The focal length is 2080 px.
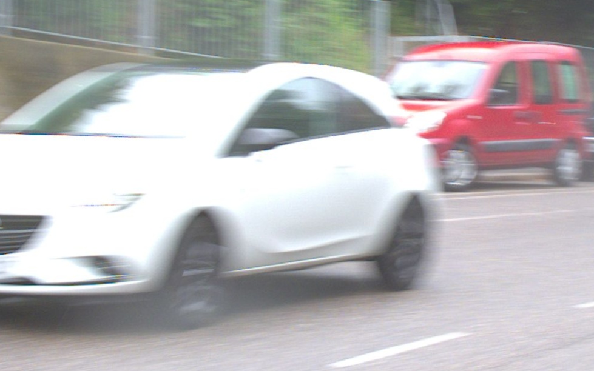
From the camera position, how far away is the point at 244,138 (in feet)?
38.7

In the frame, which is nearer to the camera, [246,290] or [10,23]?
[246,290]

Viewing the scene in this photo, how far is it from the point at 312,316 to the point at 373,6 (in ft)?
79.1

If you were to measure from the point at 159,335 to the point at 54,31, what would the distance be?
577 inches

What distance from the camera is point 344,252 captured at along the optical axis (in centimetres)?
1259

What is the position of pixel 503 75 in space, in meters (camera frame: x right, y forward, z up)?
(2.42, 24.23, 1.28)

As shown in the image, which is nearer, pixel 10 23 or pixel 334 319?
pixel 334 319

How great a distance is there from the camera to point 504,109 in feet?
79.3

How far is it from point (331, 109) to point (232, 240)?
1.47m

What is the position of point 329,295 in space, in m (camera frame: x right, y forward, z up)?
(0.20, 12.80, -0.67)

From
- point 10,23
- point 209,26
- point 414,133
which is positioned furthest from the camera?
point 209,26

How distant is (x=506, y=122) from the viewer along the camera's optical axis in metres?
24.2

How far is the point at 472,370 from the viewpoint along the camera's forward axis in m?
9.99

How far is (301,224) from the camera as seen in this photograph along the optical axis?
1211cm

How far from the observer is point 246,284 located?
11.6m

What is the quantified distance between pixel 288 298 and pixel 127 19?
557 inches

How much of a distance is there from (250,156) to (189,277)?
85cm

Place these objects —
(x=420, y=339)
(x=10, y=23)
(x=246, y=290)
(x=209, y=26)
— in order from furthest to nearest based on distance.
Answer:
(x=209, y=26), (x=10, y=23), (x=246, y=290), (x=420, y=339)

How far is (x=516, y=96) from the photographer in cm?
2483

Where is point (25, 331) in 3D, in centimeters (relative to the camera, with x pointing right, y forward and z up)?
(-142, 1095, -76)

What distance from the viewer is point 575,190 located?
22821mm

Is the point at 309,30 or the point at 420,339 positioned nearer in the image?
the point at 420,339

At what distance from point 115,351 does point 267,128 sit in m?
2.14
